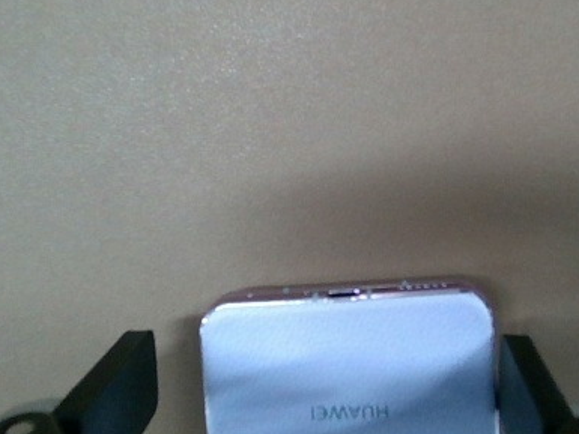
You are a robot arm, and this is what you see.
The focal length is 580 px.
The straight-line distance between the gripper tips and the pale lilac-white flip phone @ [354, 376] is 2.2 cm.
